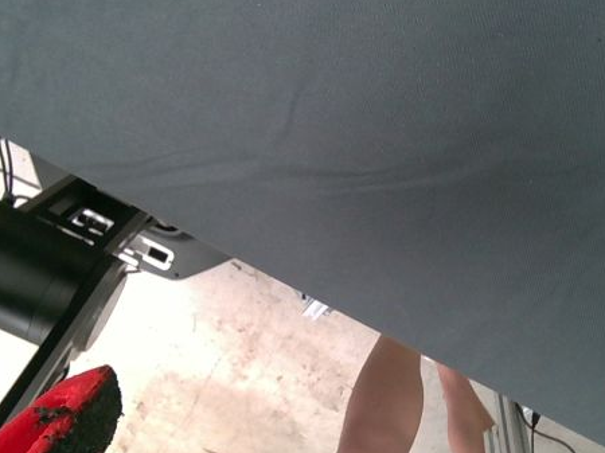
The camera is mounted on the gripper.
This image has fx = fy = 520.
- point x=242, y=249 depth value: 28.5 centimeters
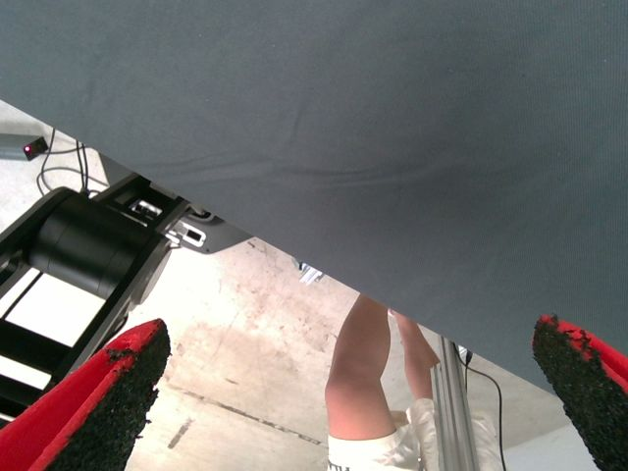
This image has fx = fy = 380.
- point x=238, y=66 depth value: 21.2 centimeters
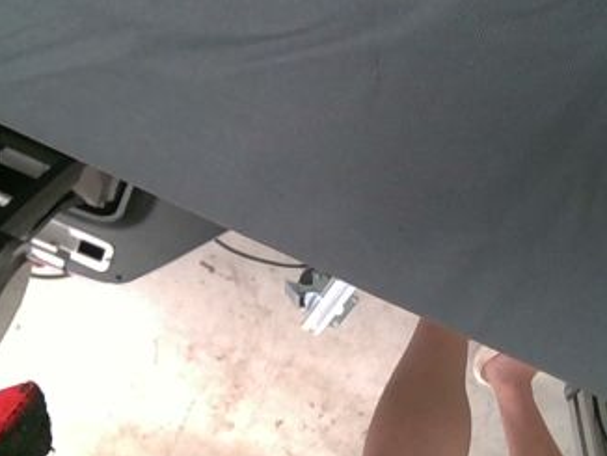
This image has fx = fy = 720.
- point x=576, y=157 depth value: 25.4 centimeters
